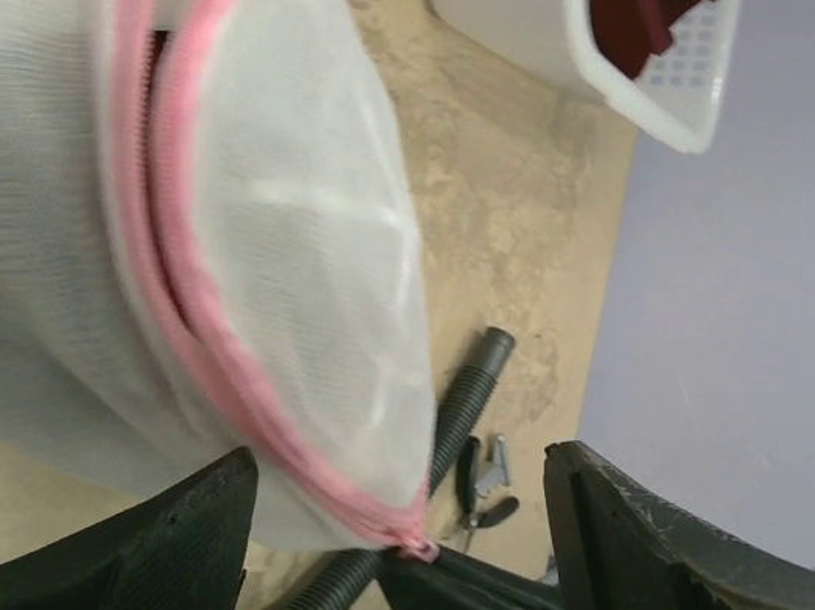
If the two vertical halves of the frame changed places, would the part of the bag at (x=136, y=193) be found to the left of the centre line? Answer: No
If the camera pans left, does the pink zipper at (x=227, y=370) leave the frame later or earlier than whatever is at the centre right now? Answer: Later
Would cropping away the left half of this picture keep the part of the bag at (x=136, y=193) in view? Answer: No
